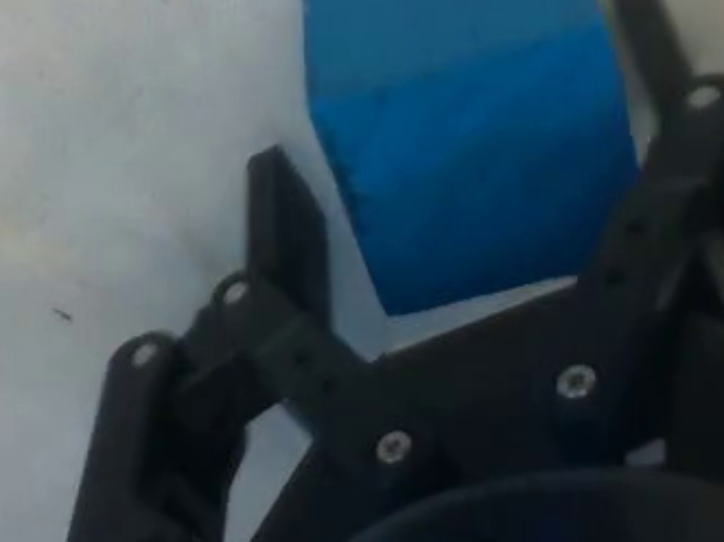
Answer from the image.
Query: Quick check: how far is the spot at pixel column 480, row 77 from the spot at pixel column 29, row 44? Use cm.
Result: About 9.9cm
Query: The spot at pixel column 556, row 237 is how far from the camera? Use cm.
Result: About 23.2cm
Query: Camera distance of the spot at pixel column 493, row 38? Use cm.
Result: About 21.4cm
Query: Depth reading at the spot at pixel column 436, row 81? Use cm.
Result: About 21.3cm
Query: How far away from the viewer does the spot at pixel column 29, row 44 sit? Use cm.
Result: About 26.2cm
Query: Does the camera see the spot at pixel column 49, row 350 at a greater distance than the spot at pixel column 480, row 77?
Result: Yes
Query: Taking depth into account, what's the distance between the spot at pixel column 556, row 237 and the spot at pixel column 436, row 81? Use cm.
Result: About 3.7cm
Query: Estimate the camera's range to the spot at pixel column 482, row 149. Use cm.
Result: About 22.1cm
